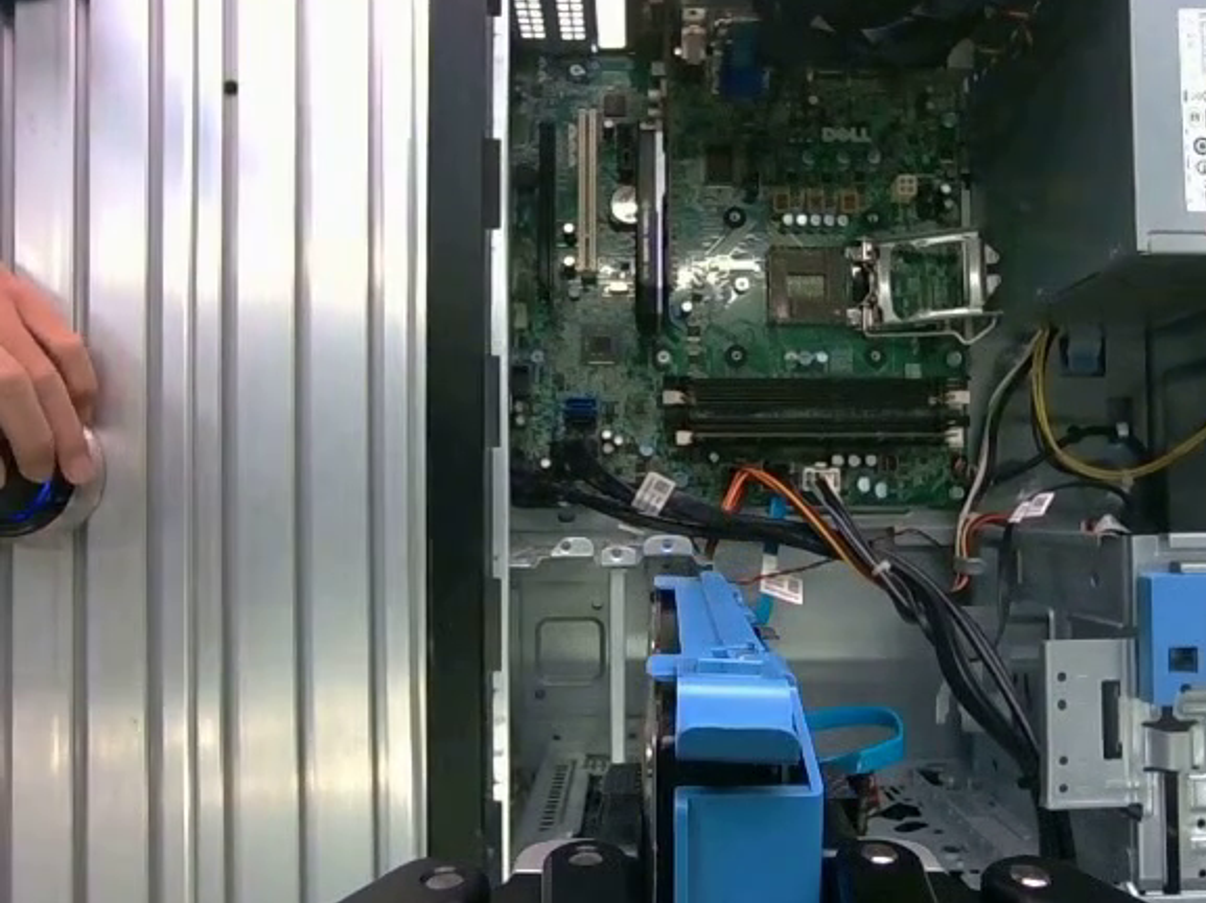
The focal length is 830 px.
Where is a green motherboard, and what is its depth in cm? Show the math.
Pixel: (749, 362)
Edges: (729, 473), (745, 95)
Span in the image = √((745 − 729)² + (473 − 95)²) = 378 px
True span ≈ 20.6 cm
Depth = focal length × true span / span in the image = 830 × 20.6 / 378 = 45.2 cm
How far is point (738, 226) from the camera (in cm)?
44.4
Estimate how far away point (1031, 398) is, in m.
0.43
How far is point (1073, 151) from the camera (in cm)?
35.1
